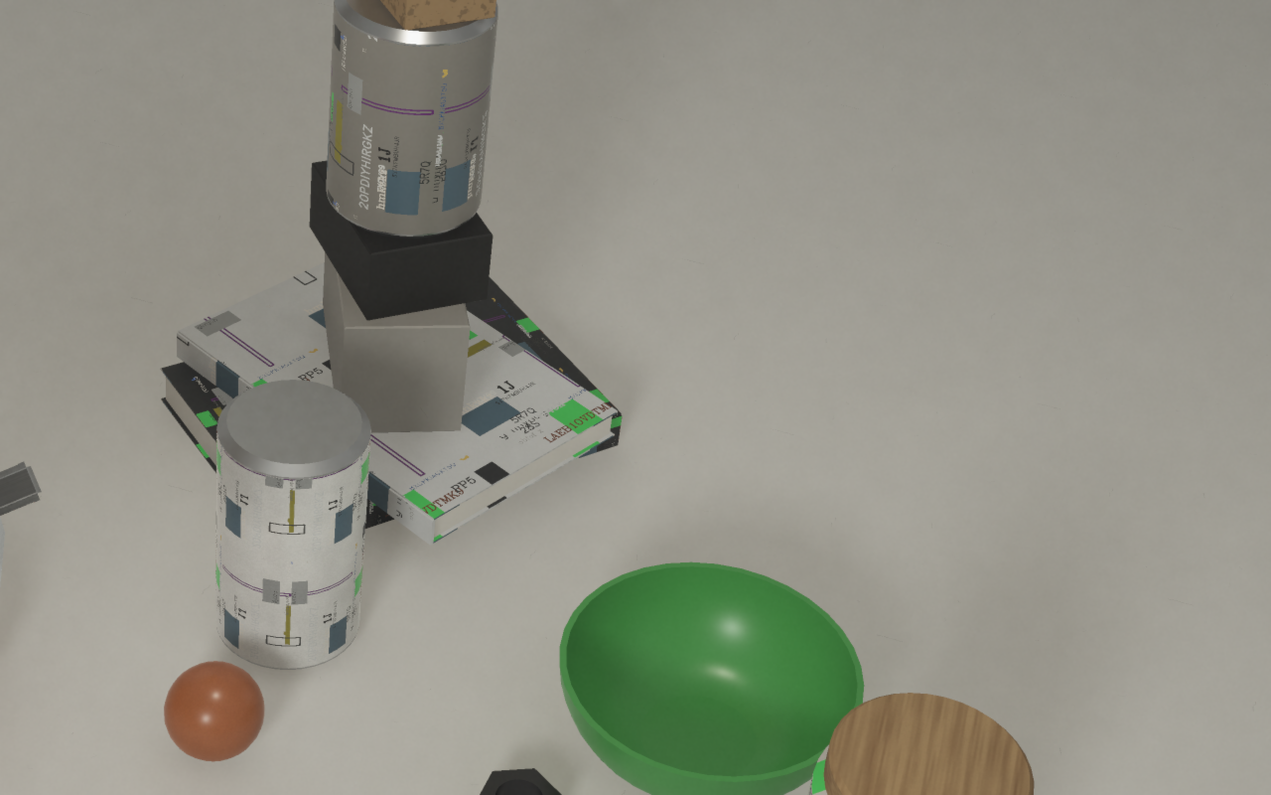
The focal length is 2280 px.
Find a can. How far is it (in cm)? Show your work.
Pixel: (407, 120)
Edges: (329, 115), (487, 122)
Apparent span = √((487 - 329)² + (122 - 115)²) = 158 px
Actual span ≈ 7.3 cm
Depth = focal length × actual span / apparent span = 2280 × 7.3 / 158 = 105.3 cm
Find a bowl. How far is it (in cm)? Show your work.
Pixel: (707, 680)
Edges: (560, 678), (862, 678)
Apparent span = 862 - 560 = 302 px
Actual span ≈ 13.5 cm
Depth = focal length × actual span / apparent span = 2280 × 13.5 / 302 = 101.9 cm
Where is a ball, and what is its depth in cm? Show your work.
Pixel: (213, 711)
Edges: (164, 711), (264, 711)
Apparent span = 264 - 164 = 100 px
Actual span ≈ 4.2 cm
Depth = focal length × actual span / apparent span = 2280 × 4.2 / 100 = 95.8 cm
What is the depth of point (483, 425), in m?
1.14
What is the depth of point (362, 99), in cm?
102.7
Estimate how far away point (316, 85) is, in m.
1.44
